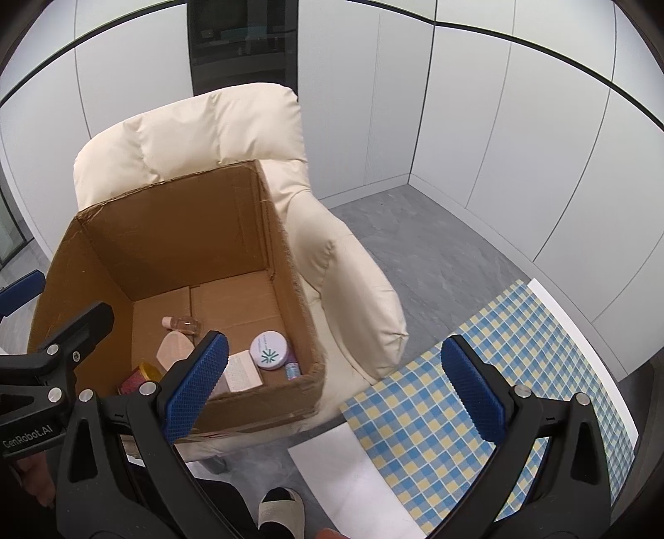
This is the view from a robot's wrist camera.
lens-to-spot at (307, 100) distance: 84.0cm
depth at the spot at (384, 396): 28.0cm
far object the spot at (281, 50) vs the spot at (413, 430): The spot at (281, 50)
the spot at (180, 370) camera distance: 7.4cm
